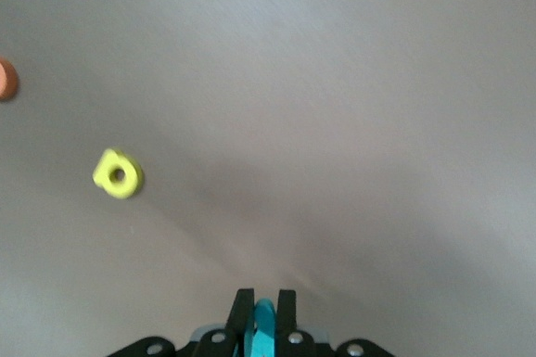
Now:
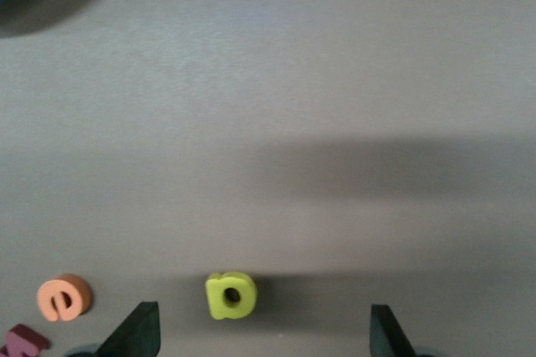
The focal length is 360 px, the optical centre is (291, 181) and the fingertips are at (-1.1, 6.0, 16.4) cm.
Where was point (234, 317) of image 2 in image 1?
[110, 192]
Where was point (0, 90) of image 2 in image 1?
out of view
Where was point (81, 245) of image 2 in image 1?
[35, 49]
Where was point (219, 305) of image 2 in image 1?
[103, 174]
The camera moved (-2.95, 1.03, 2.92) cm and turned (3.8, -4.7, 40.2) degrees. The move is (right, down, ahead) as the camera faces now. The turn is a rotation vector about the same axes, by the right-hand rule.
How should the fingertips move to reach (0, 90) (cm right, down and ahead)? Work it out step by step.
Same point in image 1: out of view, so can't triangulate
Depth ≈ 18.2 cm
Right of the camera ≈ -14.9 cm
Down from the camera ≈ -4.7 cm
Offset = (right, down, depth) - fingertips = (-14.9, -4.7, 18.2) - (-1.1, 6.0, 16.4) = (-13.8, -10.7, 1.8) cm
Between the fingers? no
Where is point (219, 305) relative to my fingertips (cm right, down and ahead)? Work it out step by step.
Same point in image 1: (103, 174)
Lens distortion: small
With the camera's turn undone = (103, 174) rotated by (-3.8, 4.7, -40.2) degrees = (181, 306)
Disparity in x = 181 - 219 = -38 px
Pixels from centre = 181 - 291 = -110 px
Depth = (focal length × move right - pixels from centre × move ahead) / disparity = (360 × (-2.95) - (-110) × 2.92) / (-38) = (-1062 - (-321.2)) / (-38) = -740.8 / (-38) = 19.5 cm
Right of the camera = (x - centre x) × depth / focal length = (219 - 291) × 19.5 / 360 = -3.9 cm
Down from the camera = (y - centre y) × depth / focal length = (305 - 181) × 19.5 / 360 = 6.7 cm
Offset = (right, down, depth) - fingertips = (-3.9, 6.7, 19.5) - (-1.1, 6.0, 16.4) = (-2.8, 0.7, 3.1) cm
Between the fingers? no
